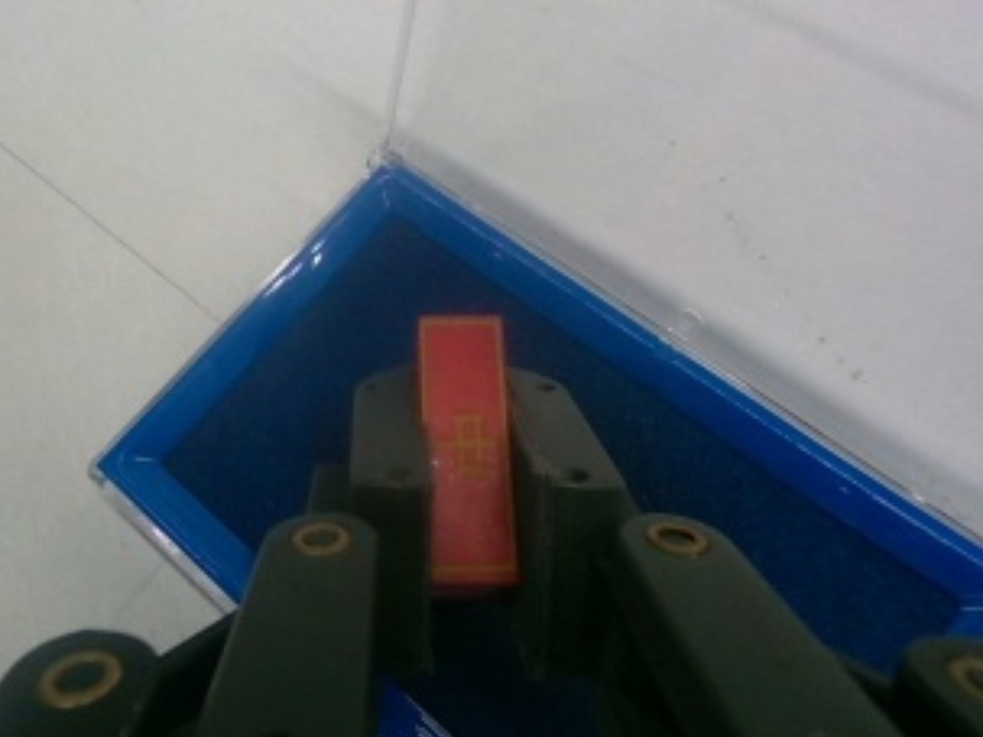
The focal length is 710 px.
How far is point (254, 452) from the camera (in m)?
0.127
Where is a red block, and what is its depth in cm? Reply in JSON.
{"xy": [465, 449], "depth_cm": 9.0}
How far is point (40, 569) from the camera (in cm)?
14.0
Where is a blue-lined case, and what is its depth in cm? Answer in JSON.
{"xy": [241, 391], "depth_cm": 13.1}
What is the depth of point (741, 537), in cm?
11.5
